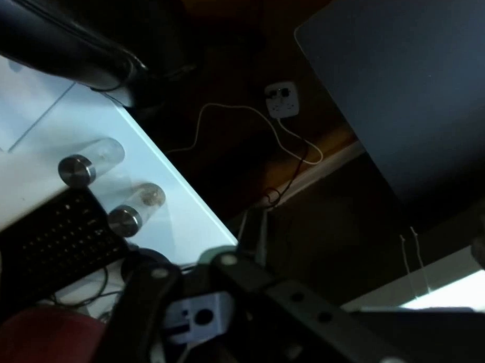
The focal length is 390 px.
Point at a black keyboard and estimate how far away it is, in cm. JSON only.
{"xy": [60, 245], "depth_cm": 64.6}
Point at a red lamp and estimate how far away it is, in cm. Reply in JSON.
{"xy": [42, 339], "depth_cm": 42.0}
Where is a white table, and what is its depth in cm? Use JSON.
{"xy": [187, 203], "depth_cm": 60.4}
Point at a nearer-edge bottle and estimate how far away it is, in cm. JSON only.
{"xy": [144, 199], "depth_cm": 56.1}
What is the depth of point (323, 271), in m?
0.730
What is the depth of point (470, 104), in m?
0.564
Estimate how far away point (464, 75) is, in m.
0.549
